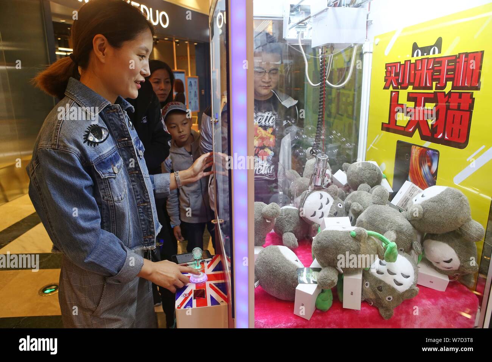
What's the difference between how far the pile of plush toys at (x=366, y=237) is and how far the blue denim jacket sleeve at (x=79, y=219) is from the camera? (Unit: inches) 10.3
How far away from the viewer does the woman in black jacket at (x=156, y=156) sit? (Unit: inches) 63.7
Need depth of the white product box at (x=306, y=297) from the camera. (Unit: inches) 45.8
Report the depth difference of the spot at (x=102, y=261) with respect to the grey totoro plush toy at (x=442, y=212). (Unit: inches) -10.7
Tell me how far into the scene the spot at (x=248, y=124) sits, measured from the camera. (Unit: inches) 34.0
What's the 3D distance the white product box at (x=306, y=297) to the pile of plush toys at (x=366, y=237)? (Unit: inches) 10.0
